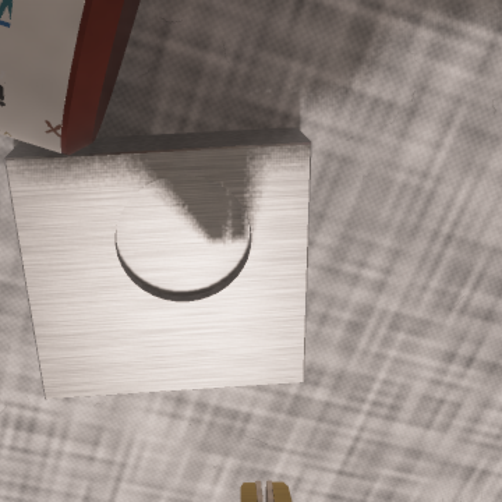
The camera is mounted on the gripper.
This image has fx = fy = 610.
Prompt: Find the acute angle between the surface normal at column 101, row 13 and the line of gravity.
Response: 47°.

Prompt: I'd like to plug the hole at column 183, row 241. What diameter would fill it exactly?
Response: 4 cm.

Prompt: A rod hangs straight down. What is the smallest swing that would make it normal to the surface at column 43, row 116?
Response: 44°.

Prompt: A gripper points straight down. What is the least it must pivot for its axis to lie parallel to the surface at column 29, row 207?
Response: 90°.

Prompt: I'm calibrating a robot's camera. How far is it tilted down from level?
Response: 66°.

